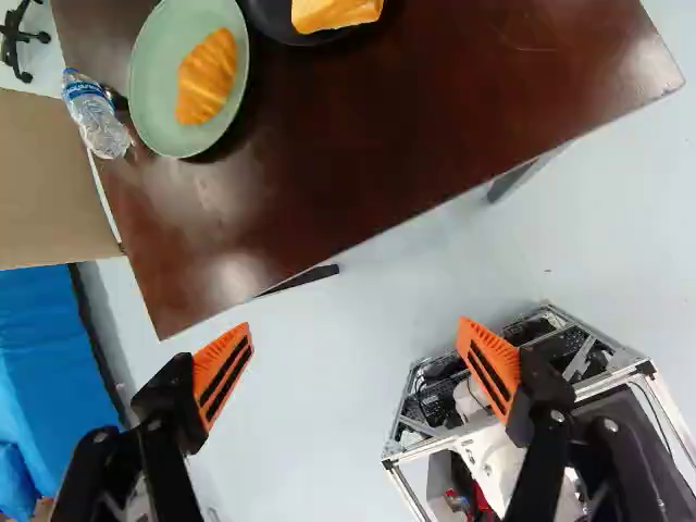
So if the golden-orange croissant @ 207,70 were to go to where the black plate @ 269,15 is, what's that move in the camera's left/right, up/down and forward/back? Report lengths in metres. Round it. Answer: right 0.09, up 0.07 and back 0.01
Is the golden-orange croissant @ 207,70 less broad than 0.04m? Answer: No
